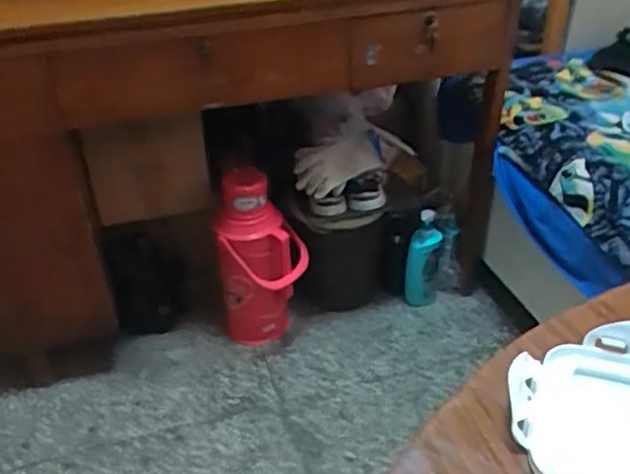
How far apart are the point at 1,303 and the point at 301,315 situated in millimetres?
690

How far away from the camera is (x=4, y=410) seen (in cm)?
136.3

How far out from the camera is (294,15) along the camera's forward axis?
1.069 meters

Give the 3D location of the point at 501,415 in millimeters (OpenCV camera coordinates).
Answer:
(105, 100, 364)

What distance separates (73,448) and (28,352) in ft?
0.933

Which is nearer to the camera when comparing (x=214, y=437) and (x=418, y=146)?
(x=214, y=437)

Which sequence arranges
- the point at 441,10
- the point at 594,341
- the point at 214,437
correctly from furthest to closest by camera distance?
the point at 214,437, the point at 441,10, the point at 594,341

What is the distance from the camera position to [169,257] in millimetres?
1497

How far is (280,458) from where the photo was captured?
1255 millimetres

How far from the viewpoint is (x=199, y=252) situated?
1.495 meters

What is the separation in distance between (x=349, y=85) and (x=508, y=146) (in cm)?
37.2

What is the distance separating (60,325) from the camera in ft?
4.795

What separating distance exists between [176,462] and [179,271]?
1.455ft

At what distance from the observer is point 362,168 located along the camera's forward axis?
1.343m

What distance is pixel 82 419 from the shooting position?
1346 mm

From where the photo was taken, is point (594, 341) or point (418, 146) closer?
point (594, 341)

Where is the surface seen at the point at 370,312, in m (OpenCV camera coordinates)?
(0.129, 0.174, 1.511)

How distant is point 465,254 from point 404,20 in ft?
2.106

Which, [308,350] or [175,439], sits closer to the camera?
[175,439]

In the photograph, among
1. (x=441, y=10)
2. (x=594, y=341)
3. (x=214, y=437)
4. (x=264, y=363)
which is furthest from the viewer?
(x=264, y=363)

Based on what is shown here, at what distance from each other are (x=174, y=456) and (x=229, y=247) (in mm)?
428

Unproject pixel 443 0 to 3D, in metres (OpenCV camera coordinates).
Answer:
(0.226, -0.418, 1.150)

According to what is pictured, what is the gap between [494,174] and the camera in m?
1.459
